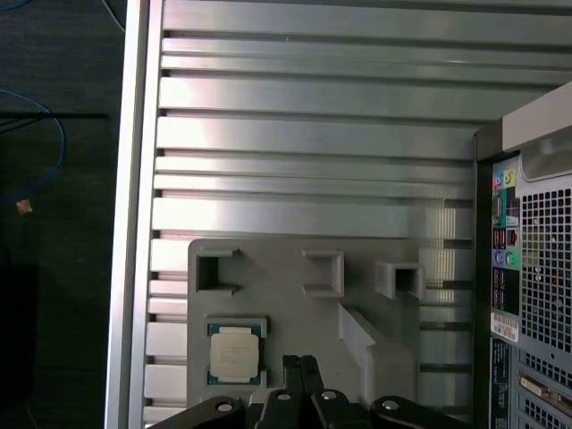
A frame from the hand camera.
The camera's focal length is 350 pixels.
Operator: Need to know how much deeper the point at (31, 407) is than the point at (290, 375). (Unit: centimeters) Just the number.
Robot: 105.6
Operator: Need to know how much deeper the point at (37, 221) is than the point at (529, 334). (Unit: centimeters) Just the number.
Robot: 93.9
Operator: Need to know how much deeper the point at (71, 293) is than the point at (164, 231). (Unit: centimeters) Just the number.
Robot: 85.4
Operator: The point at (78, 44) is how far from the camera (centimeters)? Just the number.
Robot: 123.0
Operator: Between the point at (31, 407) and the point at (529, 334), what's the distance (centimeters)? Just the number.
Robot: 149.2
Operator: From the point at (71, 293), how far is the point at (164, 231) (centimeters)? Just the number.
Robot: 108.2
